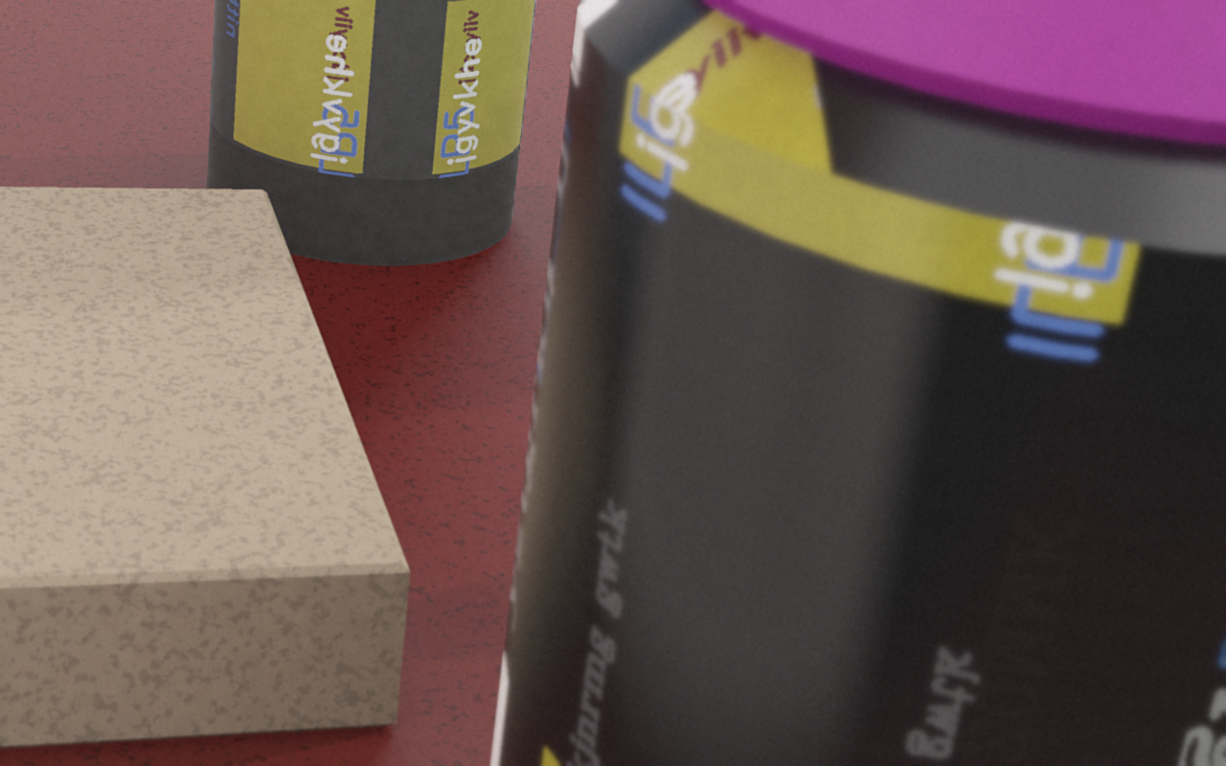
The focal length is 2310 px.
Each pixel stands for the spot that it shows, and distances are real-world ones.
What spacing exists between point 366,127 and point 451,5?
0.077 ft

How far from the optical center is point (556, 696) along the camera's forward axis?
169 mm

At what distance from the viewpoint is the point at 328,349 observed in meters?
0.343

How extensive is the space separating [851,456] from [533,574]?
37mm

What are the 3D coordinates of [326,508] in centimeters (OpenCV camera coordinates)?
(-3.2, 1.4, 25.6)

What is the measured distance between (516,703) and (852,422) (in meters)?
0.047

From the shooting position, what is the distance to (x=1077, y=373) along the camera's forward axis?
0.136m

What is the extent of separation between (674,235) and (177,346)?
0.505 ft

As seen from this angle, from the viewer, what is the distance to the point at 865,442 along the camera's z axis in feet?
0.466

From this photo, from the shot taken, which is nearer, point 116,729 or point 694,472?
point 694,472

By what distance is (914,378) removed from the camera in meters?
0.139

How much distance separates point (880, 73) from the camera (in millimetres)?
138

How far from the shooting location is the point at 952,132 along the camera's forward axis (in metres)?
0.136

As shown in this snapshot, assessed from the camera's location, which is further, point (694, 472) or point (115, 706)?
point (115, 706)

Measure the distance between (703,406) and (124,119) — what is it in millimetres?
293

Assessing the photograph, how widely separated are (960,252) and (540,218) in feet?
0.882

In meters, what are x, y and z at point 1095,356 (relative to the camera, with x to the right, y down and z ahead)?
(0.028, -0.002, 0.136)

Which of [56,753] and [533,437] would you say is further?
[56,753]

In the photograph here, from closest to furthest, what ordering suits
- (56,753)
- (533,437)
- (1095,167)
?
1. (1095,167)
2. (533,437)
3. (56,753)

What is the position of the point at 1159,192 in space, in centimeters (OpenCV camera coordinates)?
(3.2, -1.1, 13.4)

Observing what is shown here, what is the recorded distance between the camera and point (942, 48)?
0.134 meters

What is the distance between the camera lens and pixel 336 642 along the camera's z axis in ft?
0.817

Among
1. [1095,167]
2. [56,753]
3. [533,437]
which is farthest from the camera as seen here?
[56,753]
